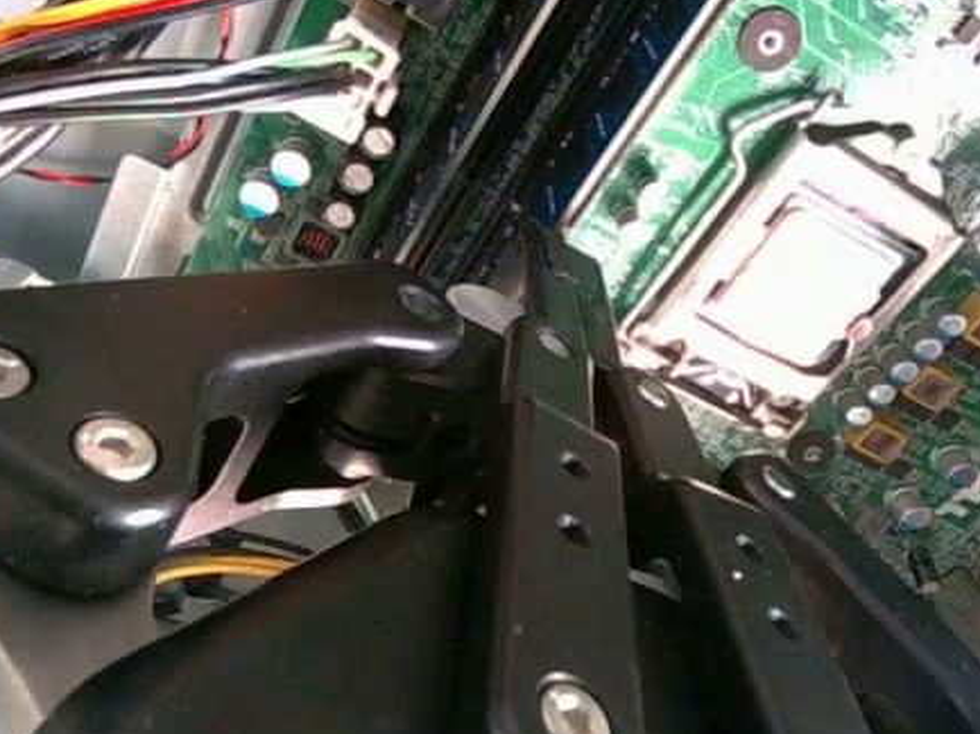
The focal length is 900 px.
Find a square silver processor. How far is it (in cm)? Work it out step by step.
Pixel: (786, 286)
Opposite edges: (690, 394), (893, 171)
Apparent size = sqrt((893 - 690)^2 + (394 - 171)^2) = 302 px
Physical size ≈ 6.5 cm
Distance = focal length * physical size / apparent size = 900 * 6.5 / 302 = 19.4 cm
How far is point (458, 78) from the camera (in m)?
0.17
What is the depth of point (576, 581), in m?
0.08
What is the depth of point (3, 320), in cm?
8.0
